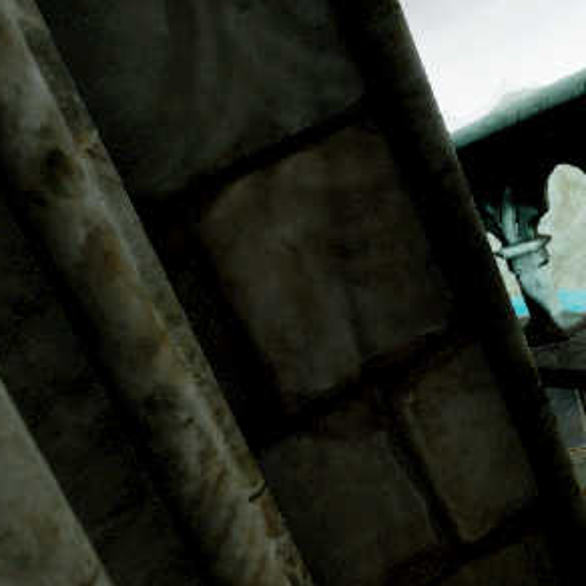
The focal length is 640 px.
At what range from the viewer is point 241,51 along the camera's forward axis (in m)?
1.17

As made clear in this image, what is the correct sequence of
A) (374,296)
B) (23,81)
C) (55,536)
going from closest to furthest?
1. (55,536)
2. (23,81)
3. (374,296)

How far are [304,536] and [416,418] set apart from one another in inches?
12.7

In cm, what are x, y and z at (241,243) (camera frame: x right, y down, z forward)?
(-9, -8, 114)

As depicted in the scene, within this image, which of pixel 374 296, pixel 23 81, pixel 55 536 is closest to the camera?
pixel 55 536

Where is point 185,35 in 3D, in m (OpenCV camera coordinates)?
(-0.19, -0.43, 1.14)

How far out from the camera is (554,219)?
28862mm

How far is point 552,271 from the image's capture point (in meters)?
26.7

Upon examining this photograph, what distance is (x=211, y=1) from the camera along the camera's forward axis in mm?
1160

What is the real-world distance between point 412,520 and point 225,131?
2.67 ft

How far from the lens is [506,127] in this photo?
3.30 m

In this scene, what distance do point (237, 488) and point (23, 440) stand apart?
263 millimetres

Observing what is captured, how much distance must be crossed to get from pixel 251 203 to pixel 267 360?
11.0 inches

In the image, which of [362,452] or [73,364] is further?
[362,452]

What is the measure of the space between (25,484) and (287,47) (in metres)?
0.95

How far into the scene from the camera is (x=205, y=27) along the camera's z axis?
1152mm

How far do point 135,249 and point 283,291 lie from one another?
1.19 feet

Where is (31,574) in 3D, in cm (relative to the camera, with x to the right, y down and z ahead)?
(-21, 23, 48)

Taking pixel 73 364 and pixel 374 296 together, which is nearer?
pixel 73 364

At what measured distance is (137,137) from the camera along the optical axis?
3.58 feet

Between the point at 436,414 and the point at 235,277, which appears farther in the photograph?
the point at 436,414

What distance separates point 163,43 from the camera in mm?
1120

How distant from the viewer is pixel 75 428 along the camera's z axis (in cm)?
65
